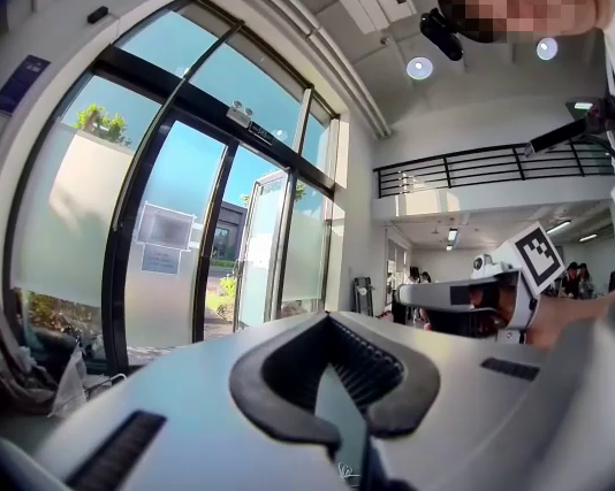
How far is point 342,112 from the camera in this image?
2.832 metres

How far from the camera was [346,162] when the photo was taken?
2.691 m

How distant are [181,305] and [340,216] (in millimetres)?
2279

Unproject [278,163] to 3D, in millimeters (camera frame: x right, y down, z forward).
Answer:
(-375, -998, 2005)

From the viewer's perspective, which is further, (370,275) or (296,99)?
(370,275)

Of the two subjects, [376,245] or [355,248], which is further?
[376,245]

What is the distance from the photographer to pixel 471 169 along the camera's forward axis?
217.4 centimetres

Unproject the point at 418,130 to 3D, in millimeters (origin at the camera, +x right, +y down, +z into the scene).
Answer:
(2385, -2518, 2874)

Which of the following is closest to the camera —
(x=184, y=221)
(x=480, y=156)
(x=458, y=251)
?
(x=184, y=221)

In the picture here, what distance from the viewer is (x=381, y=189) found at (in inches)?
133.38

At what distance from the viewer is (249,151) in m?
1.884

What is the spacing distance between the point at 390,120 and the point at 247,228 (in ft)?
13.418

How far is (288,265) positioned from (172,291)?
1296 millimetres

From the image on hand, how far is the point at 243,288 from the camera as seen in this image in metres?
2.266

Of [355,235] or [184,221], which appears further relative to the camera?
[355,235]

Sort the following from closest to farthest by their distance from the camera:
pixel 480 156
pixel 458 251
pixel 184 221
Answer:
pixel 184 221 → pixel 480 156 → pixel 458 251

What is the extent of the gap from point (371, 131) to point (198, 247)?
411.5 centimetres

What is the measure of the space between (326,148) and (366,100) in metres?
1.356

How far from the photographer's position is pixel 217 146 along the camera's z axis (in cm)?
144.1

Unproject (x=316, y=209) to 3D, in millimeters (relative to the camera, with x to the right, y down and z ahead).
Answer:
(126, -541, 2591)

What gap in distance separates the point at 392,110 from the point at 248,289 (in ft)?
16.176

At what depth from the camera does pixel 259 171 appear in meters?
2.325

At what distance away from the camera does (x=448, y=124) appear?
2.433 m
